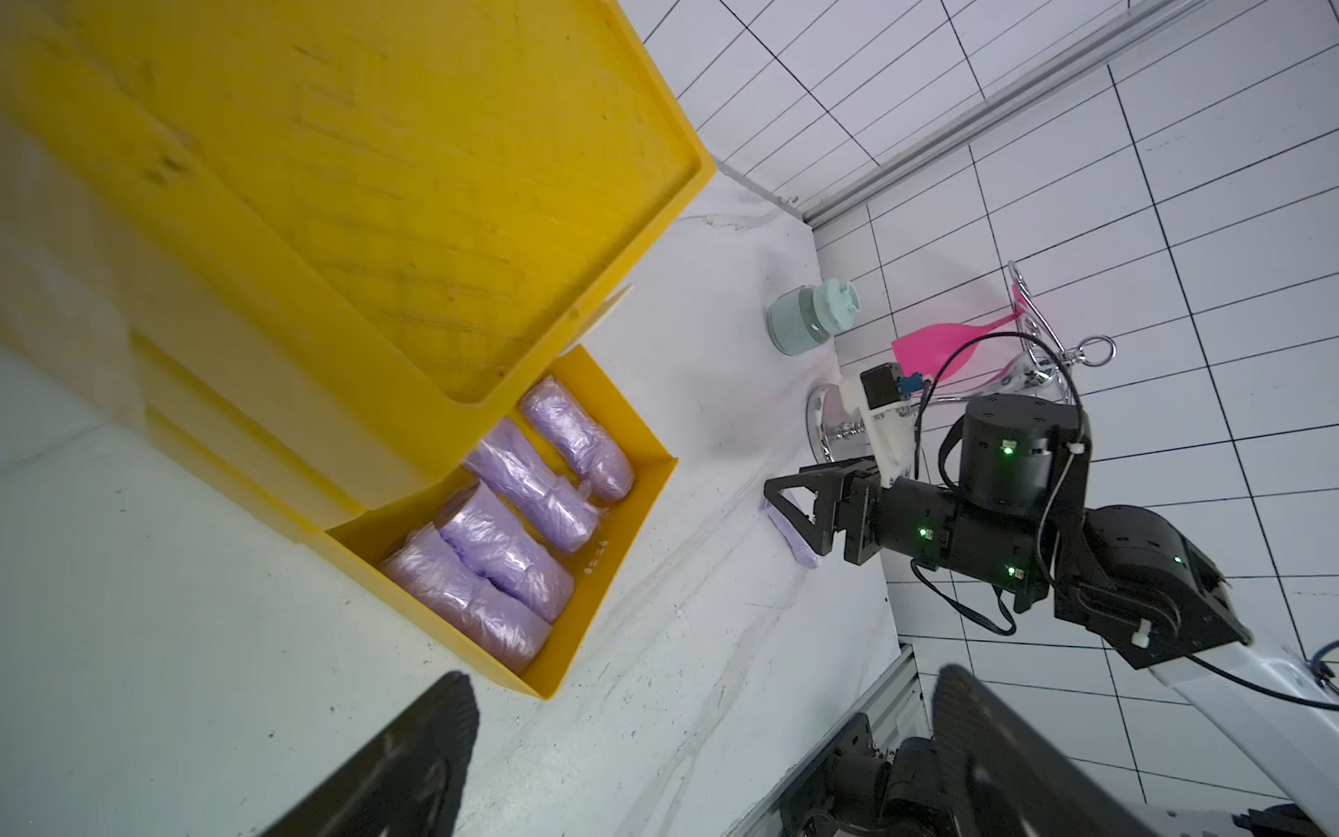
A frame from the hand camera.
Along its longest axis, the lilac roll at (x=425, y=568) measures 10 cm.
